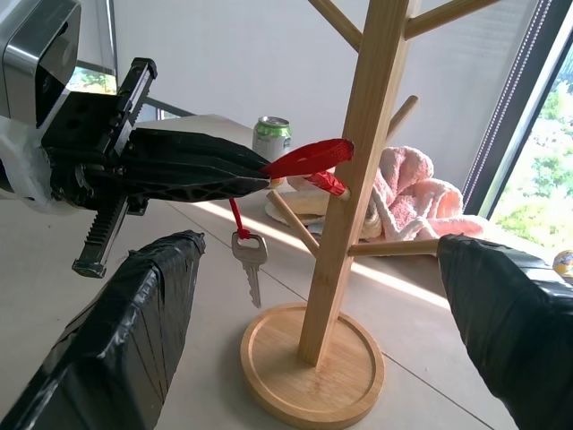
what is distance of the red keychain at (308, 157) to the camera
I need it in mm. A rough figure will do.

Its depth is about 154 mm.

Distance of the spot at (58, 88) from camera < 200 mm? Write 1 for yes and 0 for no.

1

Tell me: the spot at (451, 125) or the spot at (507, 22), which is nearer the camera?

Looks like the spot at (507, 22).

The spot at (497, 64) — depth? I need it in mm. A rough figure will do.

That's 575 mm.

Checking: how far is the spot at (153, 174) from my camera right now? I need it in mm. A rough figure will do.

The camera is 162 mm from the spot at (153, 174).

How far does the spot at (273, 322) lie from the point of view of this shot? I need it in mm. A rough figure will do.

It's roughly 331 mm from the lens.

